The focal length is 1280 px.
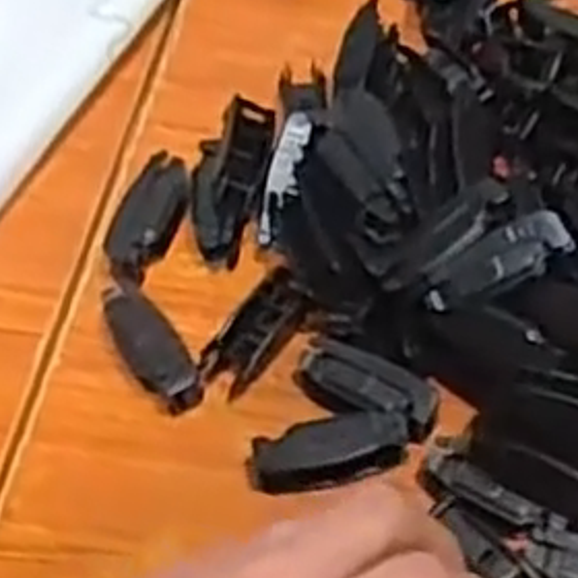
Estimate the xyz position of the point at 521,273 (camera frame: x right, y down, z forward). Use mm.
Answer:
(73, -5, 402)

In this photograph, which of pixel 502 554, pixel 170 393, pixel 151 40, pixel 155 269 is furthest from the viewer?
pixel 151 40

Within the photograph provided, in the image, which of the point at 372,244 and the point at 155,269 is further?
the point at 155,269

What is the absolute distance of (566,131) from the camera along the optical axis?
0.460 metres

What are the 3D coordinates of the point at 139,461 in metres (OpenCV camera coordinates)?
(-0.049, 0.057, 0.425)

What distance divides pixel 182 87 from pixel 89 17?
44 millimetres

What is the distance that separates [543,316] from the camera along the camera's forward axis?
0.400m

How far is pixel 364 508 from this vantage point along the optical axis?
328 mm

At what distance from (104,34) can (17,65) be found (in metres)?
0.034

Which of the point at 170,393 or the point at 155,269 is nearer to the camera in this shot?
the point at 170,393

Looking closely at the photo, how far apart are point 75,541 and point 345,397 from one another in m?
0.098

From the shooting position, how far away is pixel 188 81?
1.709 ft

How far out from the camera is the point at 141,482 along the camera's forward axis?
0.421 meters

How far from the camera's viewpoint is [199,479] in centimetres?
42.3

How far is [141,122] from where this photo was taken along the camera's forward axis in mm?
506

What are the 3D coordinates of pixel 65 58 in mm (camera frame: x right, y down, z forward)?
(-83, -85, 498)

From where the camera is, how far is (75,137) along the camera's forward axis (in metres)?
0.496

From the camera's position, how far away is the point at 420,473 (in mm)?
406

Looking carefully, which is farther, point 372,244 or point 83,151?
point 83,151

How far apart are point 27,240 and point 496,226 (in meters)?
0.176

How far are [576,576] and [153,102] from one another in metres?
0.252

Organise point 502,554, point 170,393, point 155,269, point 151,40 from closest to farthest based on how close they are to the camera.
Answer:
point 502,554, point 170,393, point 155,269, point 151,40

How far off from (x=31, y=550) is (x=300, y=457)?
90 millimetres
